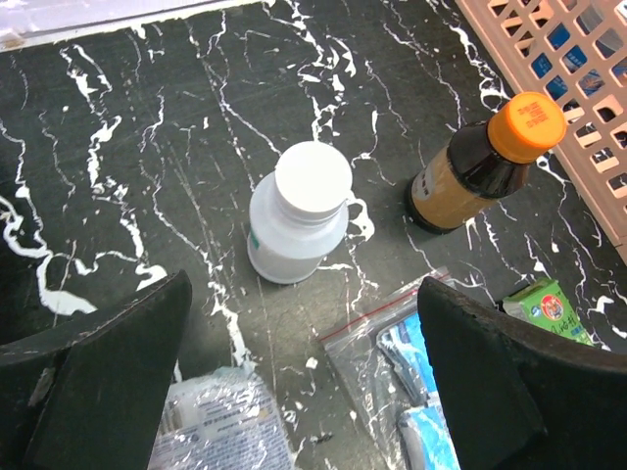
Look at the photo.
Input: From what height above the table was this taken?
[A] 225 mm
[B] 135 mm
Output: [A] 225 mm
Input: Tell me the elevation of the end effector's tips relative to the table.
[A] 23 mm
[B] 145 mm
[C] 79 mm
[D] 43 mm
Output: [C] 79 mm
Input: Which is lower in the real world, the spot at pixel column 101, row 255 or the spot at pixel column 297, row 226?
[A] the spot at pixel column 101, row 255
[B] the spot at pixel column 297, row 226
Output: [A] the spot at pixel column 101, row 255
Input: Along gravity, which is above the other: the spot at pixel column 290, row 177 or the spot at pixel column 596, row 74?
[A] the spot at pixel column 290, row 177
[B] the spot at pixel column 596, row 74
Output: [A] the spot at pixel column 290, row 177
